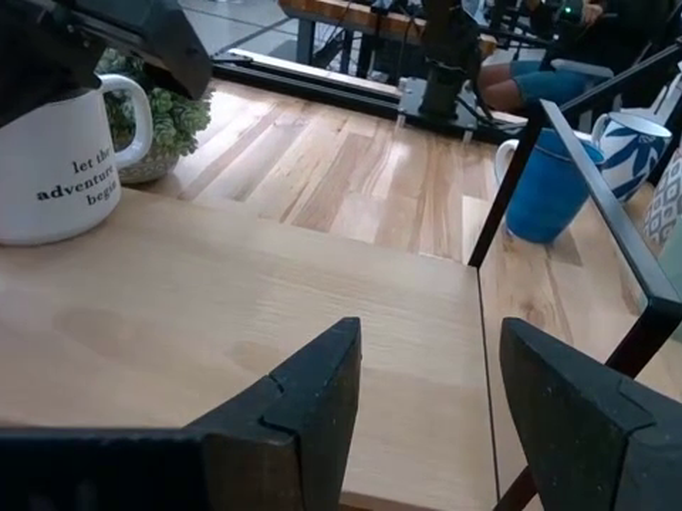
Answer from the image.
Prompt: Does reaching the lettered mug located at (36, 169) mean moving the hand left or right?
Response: Left, I think.

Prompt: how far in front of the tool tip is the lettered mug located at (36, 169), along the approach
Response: About 16.4 cm along the axis.

